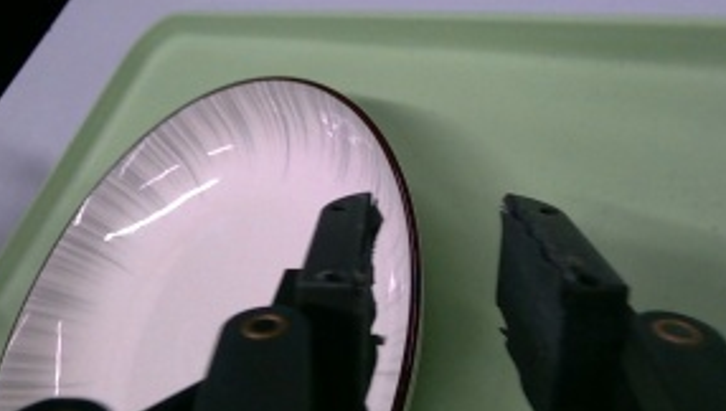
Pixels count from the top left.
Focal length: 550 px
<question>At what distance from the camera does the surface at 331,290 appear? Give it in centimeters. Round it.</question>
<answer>Looks like 8 cm.</answer>
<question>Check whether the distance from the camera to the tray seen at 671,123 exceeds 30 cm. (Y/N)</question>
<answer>N.</answer>
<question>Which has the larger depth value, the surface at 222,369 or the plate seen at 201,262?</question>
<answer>The plate seen at 201,262 sits farther back.</answer>
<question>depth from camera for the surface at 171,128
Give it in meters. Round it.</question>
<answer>I'd estimate 0.22 m.</answer>
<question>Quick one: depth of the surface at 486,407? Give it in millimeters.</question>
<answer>Somewhere near 139 mm.</answer>
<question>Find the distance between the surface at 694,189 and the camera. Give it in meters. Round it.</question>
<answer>About 0.13 m.</answer>
